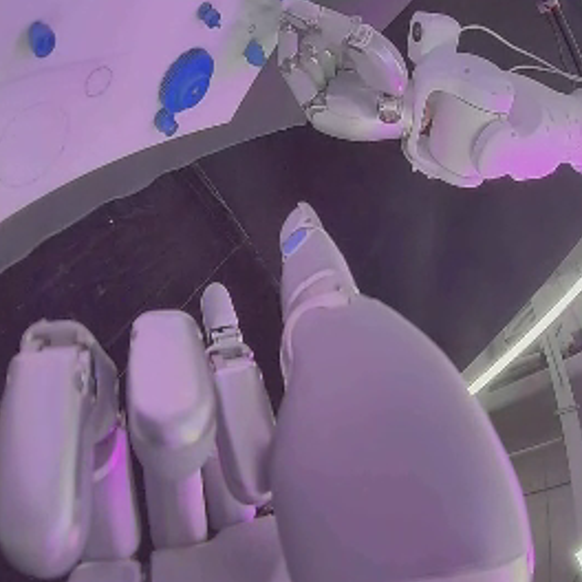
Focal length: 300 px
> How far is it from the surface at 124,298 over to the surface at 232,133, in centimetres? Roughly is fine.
roughly 47 centimetres
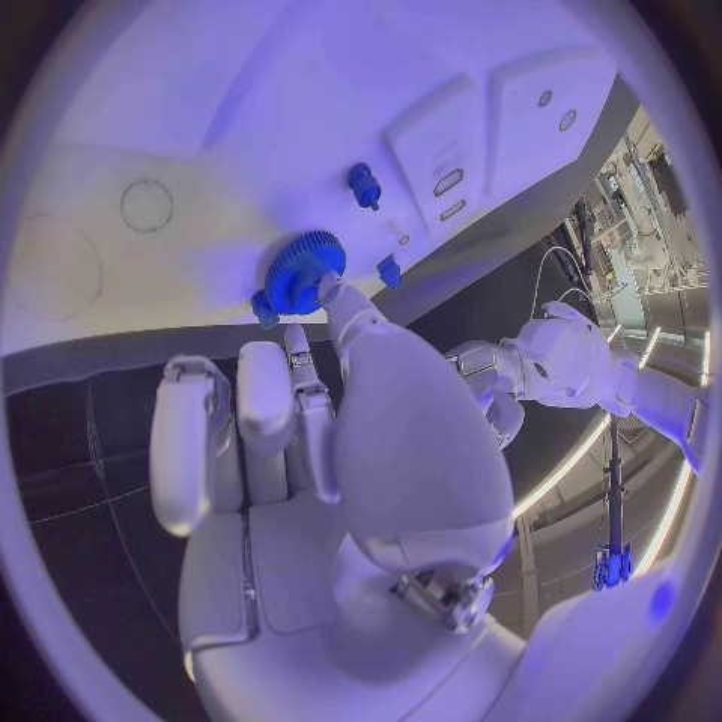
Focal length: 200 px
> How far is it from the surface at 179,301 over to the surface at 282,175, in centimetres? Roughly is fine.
roughly 9 centimetres
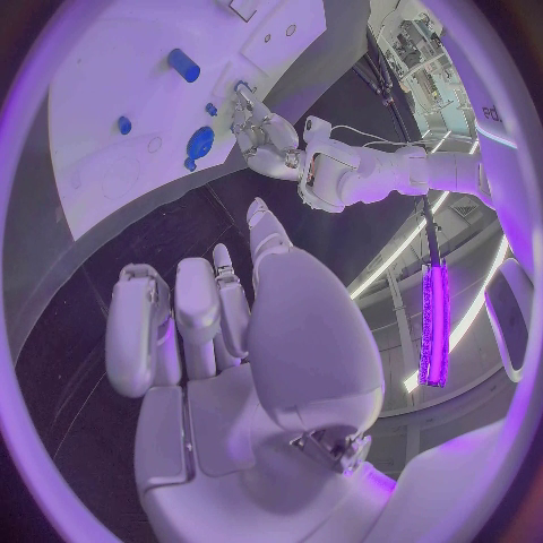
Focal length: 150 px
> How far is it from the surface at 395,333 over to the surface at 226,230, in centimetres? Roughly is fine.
roughly 289 centimetres
